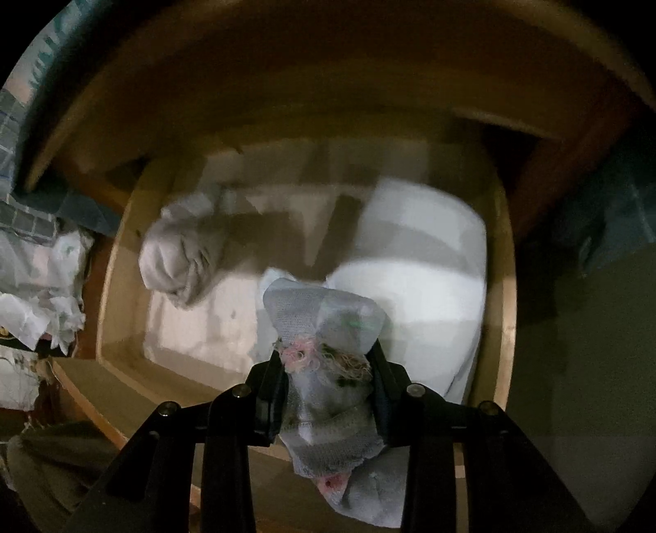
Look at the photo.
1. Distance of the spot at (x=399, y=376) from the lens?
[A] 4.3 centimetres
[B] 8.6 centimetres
[B]
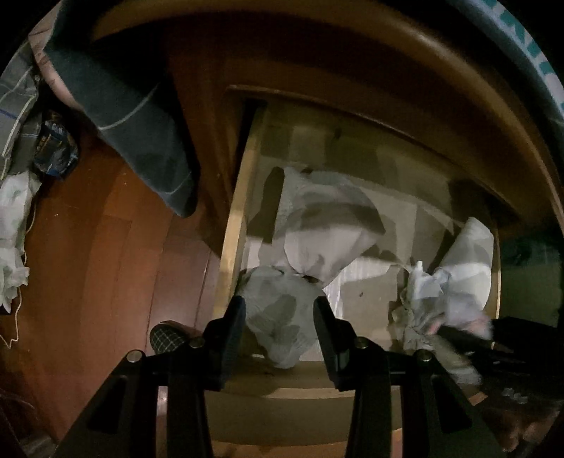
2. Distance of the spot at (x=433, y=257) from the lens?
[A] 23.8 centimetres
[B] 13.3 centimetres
[A]
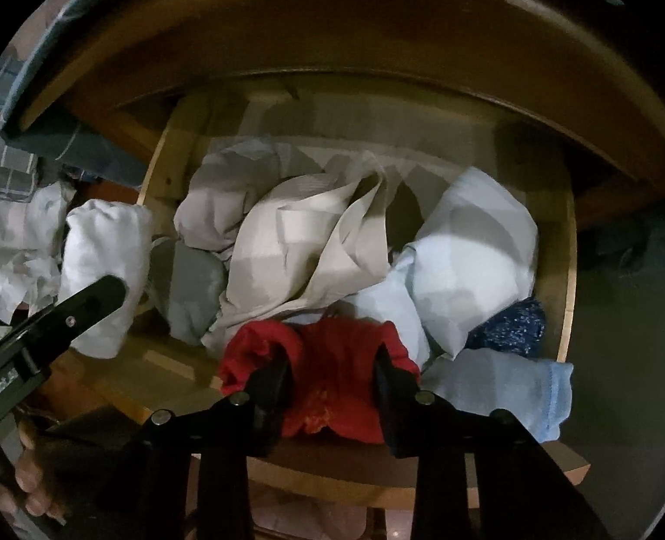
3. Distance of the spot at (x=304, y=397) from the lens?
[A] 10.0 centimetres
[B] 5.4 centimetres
[A]
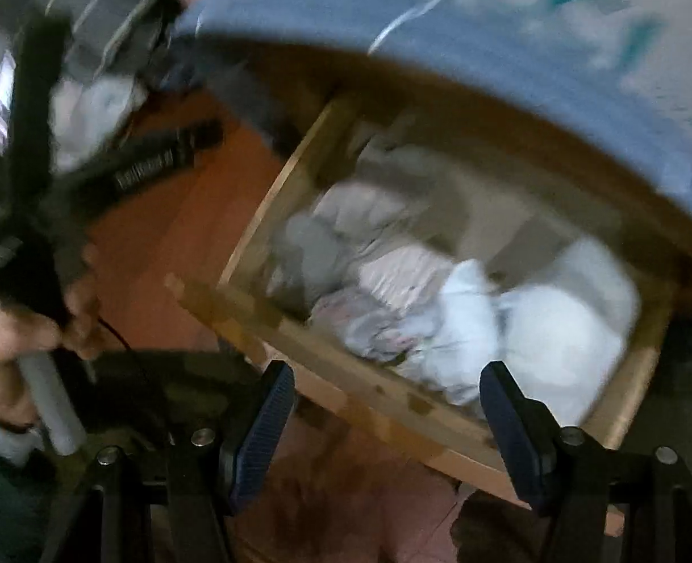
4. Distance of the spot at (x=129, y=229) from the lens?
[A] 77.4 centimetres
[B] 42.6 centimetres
[A]
